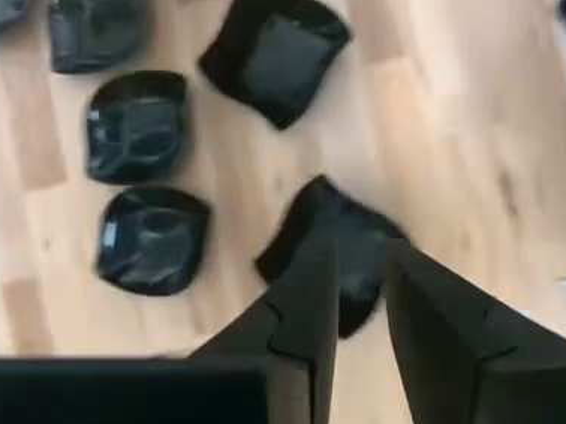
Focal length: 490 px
[request] How far forward is the glossy black teardrop-shaped plate seen at [156, 217], measured from the fingertips along where the gripper points (mm)?
[reply] 242 mm
[request] From the wrist camera, does the glossy black teardrop-shaped plate seen at [156, 217] show up left or right of the gripper?
[reply] left
